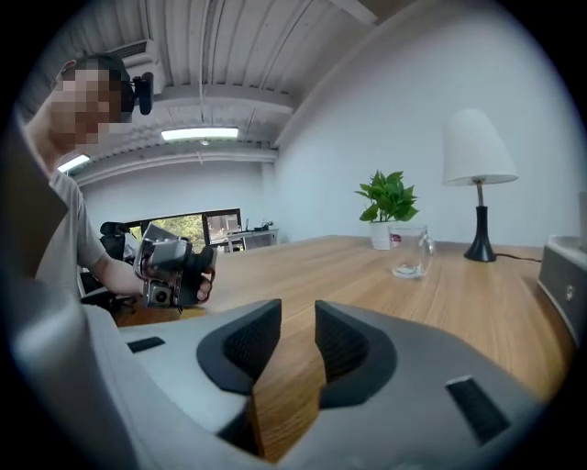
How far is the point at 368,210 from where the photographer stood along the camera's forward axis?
43.5 cm

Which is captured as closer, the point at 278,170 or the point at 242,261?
the point at 242,261

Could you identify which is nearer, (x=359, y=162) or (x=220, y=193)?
(x=359, y=162)

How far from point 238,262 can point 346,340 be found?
48.8cm

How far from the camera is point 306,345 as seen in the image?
0.402 ft

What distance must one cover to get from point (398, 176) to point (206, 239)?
141.89 inches

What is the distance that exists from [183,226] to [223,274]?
3.373 metres

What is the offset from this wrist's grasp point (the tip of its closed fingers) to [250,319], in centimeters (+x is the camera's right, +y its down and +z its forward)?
(-1.8, -0.2, -3.7)

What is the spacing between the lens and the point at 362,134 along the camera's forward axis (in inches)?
41.21

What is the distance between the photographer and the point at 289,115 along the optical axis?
1939 mm

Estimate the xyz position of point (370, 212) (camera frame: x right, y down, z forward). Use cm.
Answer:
(25.9, -6.6, 43.9)

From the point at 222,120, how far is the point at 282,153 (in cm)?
136.9

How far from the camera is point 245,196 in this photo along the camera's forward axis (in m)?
3.202

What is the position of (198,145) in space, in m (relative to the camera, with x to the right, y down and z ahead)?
(-1.983, -1.780, 2.249)

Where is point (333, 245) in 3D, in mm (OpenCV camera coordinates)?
(175, 63, 611)

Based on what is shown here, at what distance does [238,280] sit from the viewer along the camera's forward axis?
317 mm

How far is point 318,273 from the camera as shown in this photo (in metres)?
0.324

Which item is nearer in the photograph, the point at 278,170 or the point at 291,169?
the point at 291,169

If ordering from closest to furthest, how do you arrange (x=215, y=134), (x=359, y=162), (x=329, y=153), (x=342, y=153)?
(x=359, y=162) < (x=342, y=153) < (x=329, y=153) < (x=215, y=134)

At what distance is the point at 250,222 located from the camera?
3350 millimetres

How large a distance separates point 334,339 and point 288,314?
122mm

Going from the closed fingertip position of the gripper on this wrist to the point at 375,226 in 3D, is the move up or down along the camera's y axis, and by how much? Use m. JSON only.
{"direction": "up", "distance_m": 0.071}

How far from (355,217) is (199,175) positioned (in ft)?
10.779

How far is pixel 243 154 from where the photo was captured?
2606 mm

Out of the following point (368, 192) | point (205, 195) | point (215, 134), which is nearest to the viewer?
point (368, 192)

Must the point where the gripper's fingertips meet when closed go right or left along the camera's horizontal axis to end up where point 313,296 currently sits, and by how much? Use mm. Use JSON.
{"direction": "right", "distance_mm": 39}

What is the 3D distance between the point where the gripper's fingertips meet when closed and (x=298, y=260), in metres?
0.343
